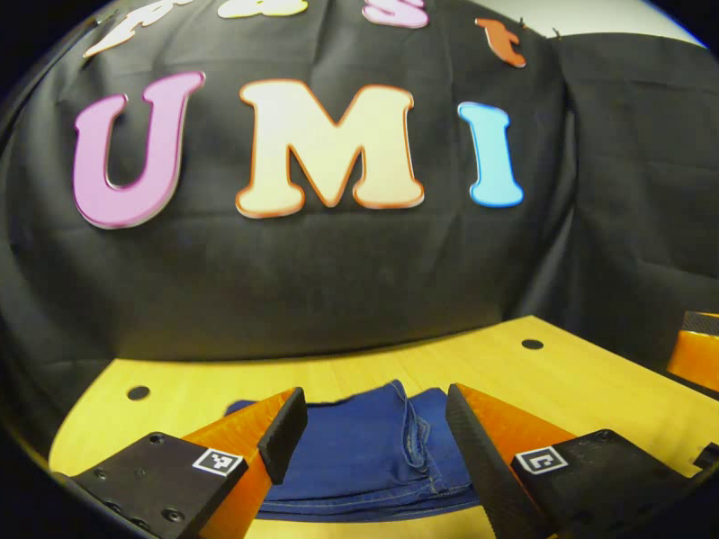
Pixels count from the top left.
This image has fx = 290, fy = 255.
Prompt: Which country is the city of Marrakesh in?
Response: Marrakesh is in Morocco.

Prompt: Depth-wise, pixel (357,437) or the folded jeans at (365,459): which comes first?
Response: the folded jeans at (365,459)

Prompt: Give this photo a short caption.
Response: Robot gripper approaching folded denim on a table

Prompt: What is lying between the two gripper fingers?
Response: It is a folded piece of blue denim clothing, probably jeans.

Prompt: Is it the case that pixel (621,314) is closer to the camera than pixel (487,420)?
Response: no

Prompt: Pixel (384,141) from the folded jeans at (365,459), distance (cm)?
Response: approx. 57 cm

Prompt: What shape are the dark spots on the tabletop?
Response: Round

